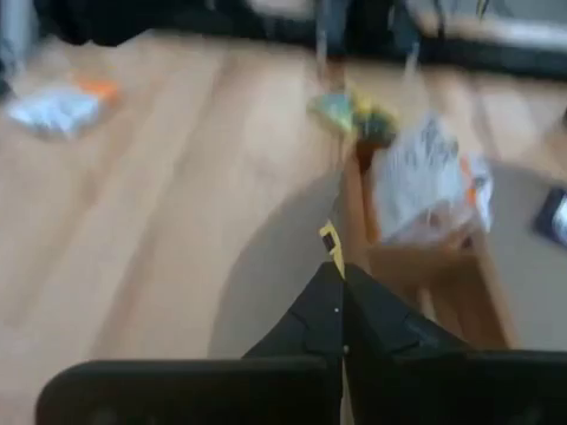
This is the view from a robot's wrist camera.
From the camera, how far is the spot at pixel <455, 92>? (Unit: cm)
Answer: The depth is 42.2 cm.
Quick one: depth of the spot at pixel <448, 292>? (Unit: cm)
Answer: Looks like 23.2 cm.
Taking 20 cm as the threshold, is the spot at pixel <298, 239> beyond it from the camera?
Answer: Yep
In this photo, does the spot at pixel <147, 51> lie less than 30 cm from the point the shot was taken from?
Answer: Nope
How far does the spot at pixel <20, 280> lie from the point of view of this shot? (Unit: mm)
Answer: The depth is 242 mm.
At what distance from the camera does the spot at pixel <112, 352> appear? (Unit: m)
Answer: 0.216 m, roughly.
